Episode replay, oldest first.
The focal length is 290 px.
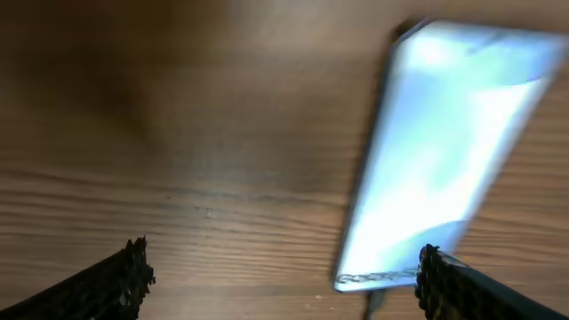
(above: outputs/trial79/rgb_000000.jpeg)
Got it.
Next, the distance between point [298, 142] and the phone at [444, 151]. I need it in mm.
74
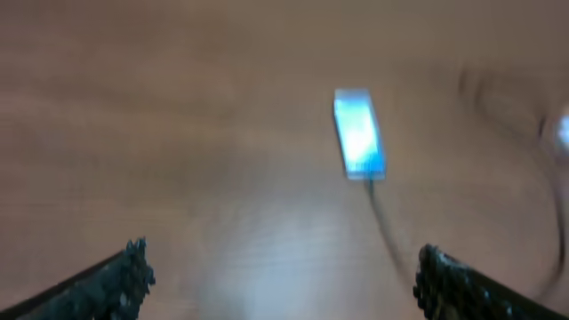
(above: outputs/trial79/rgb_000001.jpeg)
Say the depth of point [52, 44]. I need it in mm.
515
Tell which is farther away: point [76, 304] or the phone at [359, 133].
phone at [359, 133]
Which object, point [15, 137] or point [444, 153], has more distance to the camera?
point [444, 153]
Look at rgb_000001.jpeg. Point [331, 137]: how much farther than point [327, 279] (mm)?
106
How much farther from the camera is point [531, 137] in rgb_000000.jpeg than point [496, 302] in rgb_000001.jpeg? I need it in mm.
90
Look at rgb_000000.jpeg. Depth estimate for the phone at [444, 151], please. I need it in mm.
142
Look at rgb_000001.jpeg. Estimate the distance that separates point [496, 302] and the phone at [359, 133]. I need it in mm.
469
